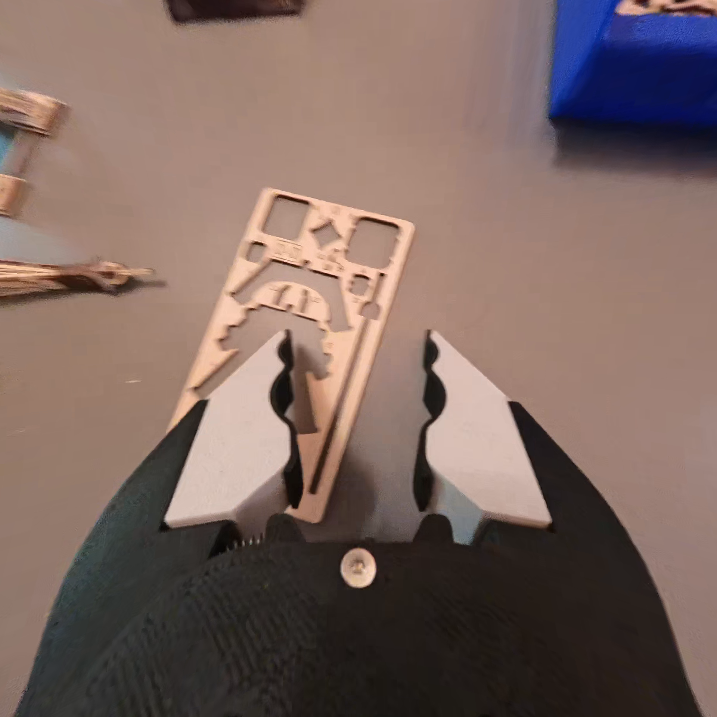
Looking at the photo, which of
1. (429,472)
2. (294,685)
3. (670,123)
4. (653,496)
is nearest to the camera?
(294,685)

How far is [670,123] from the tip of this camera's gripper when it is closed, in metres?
0.20

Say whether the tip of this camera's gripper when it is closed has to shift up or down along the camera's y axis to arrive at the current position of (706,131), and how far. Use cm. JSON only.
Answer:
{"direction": "up", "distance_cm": 11.2}

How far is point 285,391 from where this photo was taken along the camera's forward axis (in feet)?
0.35

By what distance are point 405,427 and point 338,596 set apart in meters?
0.11

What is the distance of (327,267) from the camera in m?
0.17

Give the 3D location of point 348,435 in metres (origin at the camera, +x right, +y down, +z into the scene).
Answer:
(-0.005, 0.040, 0.155)

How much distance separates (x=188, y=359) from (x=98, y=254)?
8.9 centimetres

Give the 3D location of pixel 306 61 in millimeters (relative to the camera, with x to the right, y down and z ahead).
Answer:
(-33, -191, 193)

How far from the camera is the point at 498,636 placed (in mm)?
43

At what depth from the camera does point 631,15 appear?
0.12m

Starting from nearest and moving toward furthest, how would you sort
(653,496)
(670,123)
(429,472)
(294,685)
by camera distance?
(294,685)
(429,472)
(653,496)
(670,123)

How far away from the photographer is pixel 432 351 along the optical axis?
12.3 cm

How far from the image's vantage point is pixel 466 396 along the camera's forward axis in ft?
0.30

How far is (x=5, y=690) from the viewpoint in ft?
0.47

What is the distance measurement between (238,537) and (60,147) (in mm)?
274

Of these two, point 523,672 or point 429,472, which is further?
point 429,472

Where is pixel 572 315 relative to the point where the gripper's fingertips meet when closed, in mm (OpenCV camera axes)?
(112, -8, 5)

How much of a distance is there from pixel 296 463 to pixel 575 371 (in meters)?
0.15

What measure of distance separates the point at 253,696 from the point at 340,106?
0.812 feet

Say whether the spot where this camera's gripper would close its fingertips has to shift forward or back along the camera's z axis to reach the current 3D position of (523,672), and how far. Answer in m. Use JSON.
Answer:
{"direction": "back", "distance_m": 0.113}

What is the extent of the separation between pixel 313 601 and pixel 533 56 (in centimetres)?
28.2

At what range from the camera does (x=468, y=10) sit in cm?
19.1

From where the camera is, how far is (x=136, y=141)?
0.19m

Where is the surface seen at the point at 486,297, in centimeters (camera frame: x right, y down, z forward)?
(6.9, -3.3, 16.2)

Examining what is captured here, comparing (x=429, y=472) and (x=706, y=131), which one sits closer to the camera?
(x=429, y=472)

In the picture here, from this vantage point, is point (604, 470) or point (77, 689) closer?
point (77, 689)
